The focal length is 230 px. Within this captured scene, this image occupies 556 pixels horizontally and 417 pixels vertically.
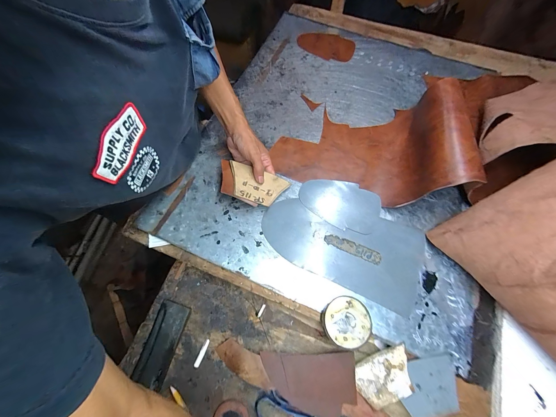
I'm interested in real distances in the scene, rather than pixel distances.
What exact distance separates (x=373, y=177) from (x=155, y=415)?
0.508 m

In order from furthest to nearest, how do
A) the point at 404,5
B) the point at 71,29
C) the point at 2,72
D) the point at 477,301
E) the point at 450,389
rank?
the point at 404,5, the point at 477,301, the point at 450,389, the point at 71,29, the point at 2,72

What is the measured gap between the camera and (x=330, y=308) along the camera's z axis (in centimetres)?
39.0

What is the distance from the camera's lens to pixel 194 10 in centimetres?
28.5

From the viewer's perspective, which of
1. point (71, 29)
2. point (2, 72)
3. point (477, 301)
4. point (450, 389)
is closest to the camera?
point (2, 72)

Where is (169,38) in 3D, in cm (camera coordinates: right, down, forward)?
(-12.0, -18.8, 25.8)

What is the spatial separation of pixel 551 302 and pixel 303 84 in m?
0.624

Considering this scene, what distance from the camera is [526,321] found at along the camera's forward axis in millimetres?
347

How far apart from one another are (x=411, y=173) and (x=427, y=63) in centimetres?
41.6

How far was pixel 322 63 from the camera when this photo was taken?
2.139 feet

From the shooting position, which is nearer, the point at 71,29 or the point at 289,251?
the point at 71,29

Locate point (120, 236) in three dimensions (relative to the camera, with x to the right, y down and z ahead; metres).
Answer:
(-0.785, 0.137, 1.162)

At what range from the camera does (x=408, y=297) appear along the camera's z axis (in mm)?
416

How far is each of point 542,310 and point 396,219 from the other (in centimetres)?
23.1

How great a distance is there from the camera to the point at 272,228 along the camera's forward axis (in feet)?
1.523

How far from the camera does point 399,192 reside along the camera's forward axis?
0.465 m

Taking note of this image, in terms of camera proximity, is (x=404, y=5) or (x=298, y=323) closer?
(x=298, y=323)

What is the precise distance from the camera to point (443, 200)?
492 mm

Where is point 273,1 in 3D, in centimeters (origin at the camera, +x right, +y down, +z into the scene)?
(-2.9, -122.5, 138.7)

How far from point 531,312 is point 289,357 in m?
0.365

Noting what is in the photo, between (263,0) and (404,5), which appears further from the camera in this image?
(263,0)

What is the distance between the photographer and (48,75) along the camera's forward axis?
0.156 m

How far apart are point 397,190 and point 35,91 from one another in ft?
1.677
